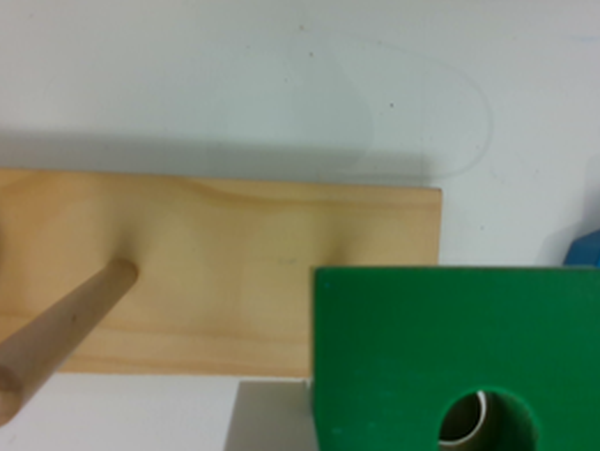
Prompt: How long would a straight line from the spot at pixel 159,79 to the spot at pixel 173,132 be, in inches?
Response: 1

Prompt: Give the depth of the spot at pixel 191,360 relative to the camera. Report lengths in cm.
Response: 31

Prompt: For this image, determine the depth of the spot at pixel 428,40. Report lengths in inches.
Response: 13

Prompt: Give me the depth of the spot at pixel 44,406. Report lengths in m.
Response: 0.32

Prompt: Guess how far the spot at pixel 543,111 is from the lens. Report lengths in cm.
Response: 33

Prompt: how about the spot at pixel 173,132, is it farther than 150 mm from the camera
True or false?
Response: True

